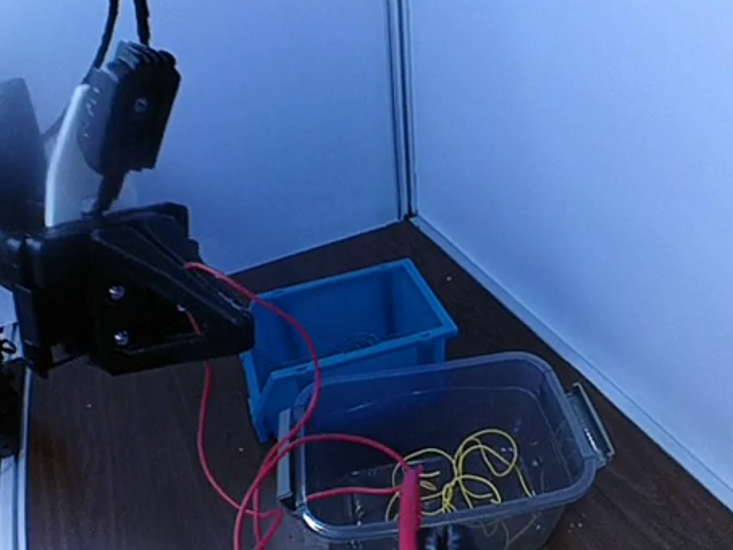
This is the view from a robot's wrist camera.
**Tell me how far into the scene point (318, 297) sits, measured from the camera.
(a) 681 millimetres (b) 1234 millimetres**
a

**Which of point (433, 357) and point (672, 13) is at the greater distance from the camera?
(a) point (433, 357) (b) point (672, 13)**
a

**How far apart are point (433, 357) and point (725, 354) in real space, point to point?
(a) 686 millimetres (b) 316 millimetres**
b

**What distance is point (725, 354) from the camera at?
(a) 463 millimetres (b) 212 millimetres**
a

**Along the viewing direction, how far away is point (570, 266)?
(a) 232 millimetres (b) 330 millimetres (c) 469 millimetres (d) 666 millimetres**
d

